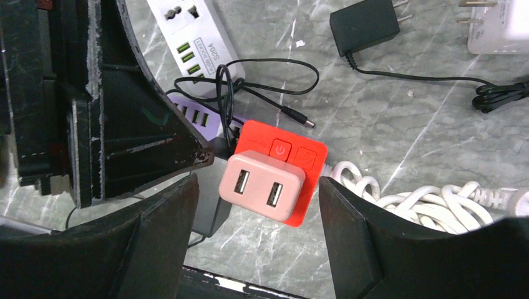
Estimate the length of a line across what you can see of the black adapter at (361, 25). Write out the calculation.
Physical size ≈ 5.1 cm
Edges: (333, 35), (396, 14)
Size in the image = √((396 − 333)² + (35 − 14)²) = 66 px
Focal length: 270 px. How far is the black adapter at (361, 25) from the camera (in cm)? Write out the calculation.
Depth = focal length × physical size ÷ size in the image = 270 × 5.1 ÷ 66 = 20.9 cm
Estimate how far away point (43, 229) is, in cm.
33.5
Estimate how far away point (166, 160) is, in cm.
15.6
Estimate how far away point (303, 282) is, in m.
0.282
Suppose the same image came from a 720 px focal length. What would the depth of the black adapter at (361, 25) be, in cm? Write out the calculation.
Depth = focal length × physical size ÷ size in the image = 720 × 5.1 ÷ 66 = 55.6 cm
